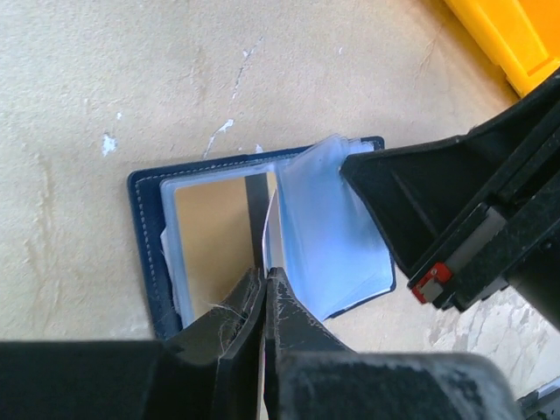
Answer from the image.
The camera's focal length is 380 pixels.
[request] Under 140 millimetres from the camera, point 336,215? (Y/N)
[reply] N
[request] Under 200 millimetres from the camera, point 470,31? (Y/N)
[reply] N
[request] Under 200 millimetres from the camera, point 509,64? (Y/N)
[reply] N
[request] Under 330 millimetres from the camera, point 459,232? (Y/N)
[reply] Y
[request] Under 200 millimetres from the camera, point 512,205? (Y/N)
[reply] Y
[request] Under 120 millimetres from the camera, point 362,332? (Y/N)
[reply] N
